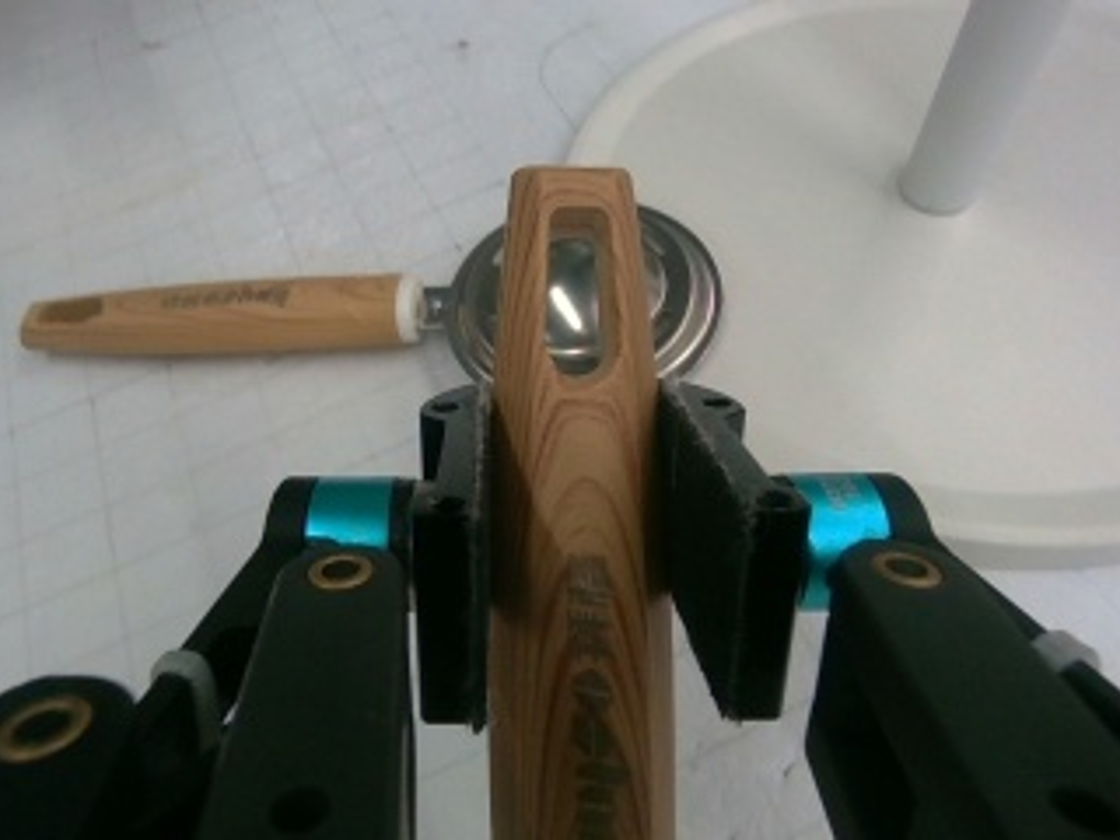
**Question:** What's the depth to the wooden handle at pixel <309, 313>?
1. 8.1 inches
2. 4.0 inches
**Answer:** 1.

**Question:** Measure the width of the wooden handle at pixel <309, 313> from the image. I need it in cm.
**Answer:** 1.9 centimetres

